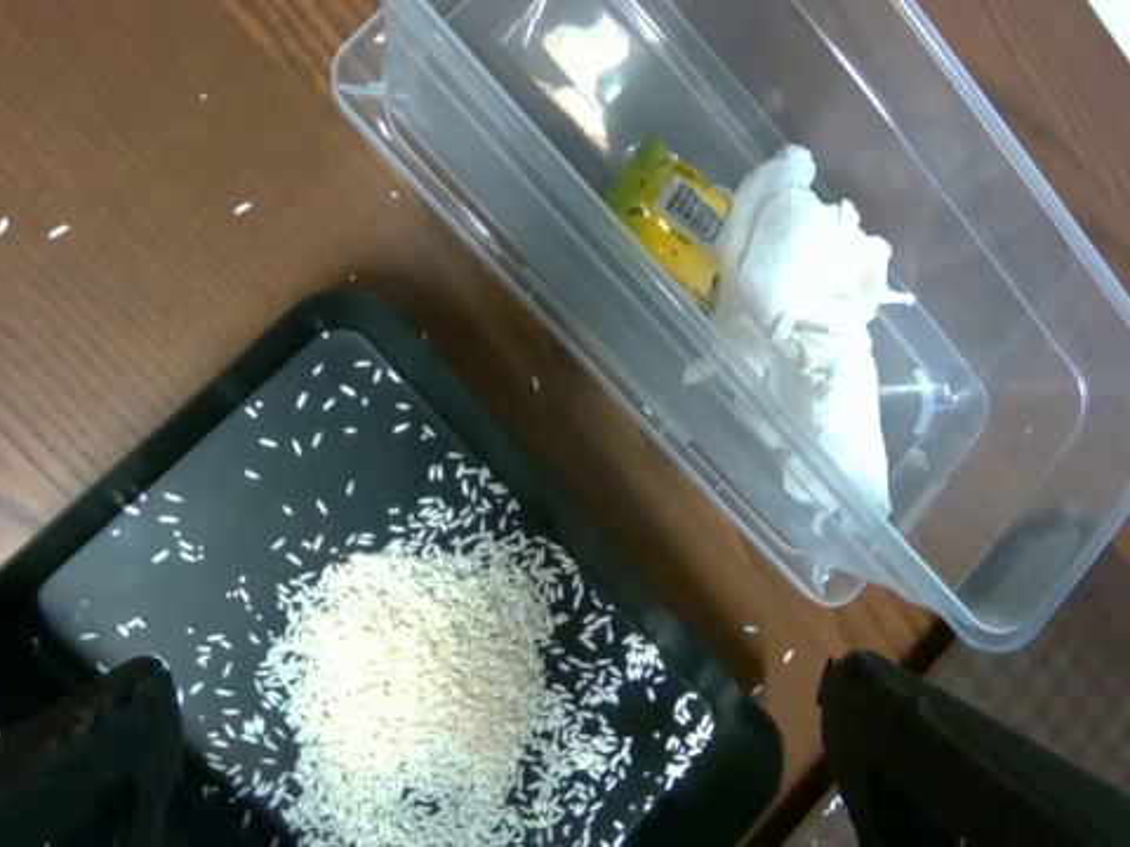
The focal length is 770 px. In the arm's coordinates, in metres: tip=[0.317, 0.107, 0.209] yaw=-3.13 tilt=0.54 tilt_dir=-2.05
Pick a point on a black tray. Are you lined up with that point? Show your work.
Black tray: at (83, 579)
Spot straight below the gripper: (342, 516)
Error right in the image ~ -0.094 m
Error up in the image ~ -0.022 m
Image right, in the arm's axes = (cos(yaw), sin(yaw)) = (cos(-3.13), sin(-3.13)) = (-1.000, -0.012)
Image up, in the arm's axes = (-sin(yaw), cos(yaw)) = (0.012, -1.000)
Move = error right * image right + error up * image up = -0.094 * (-1.000, -0.012) + (-0.022) * (0.012, -1.000) = (0.094, 0.023) m
Goal = tip + move = (0.317, 0.107) + (0.094, 0.023) = (0.411, 0.130) m
Length of the move = sqrt(0.094**2 + 0.023**2) = 0.097 m
Lined up (within 0.02 m)? 0.097 >= 0.02, so no
